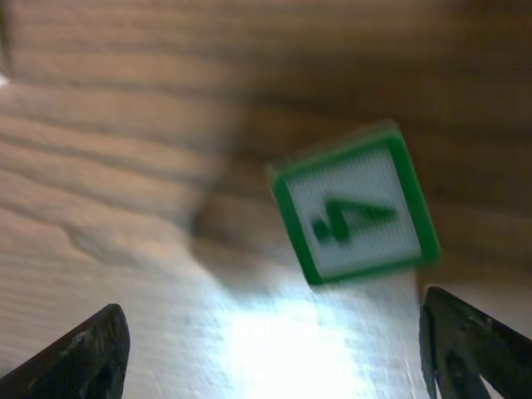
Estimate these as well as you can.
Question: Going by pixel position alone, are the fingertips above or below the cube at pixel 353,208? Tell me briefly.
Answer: The fingertips appear below the cube at pixel 353,208 in the camera image.

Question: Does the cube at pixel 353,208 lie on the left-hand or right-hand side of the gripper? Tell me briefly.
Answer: It's right for the cube at pixel 353,208.

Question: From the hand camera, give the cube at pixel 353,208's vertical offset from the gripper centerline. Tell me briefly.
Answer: About 36 millimetres up.

